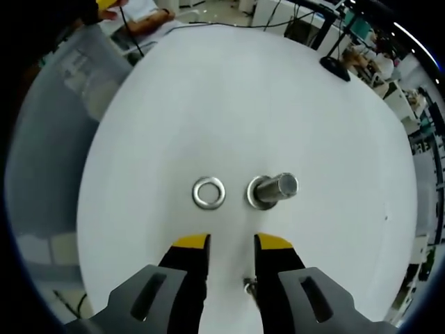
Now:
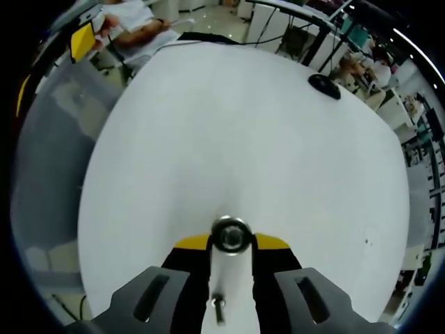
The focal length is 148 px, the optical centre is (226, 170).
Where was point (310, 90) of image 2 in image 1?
[321, 71]
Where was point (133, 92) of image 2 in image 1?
[145, 66]
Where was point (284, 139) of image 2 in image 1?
[305, 108]
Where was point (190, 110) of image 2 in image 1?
[208, 78]
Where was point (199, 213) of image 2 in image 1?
[224, 179]
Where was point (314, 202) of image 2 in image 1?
[339, 172]
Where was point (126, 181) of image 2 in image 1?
[135, 148]
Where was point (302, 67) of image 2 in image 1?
[311, 51]
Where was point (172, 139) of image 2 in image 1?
[190, 103]
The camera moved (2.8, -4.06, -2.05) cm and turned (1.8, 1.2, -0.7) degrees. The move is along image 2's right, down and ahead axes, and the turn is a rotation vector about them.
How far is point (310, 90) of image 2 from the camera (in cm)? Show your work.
Match in image 1: (321, 71)
Lens distortion: too large to triangulate
Depth by eye ≈ 27.9 cm
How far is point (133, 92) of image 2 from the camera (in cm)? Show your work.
Match in image 1: (145, 66)
Lens distortion: too large to triangulate
Depth by eye ≈ 22.6 cm
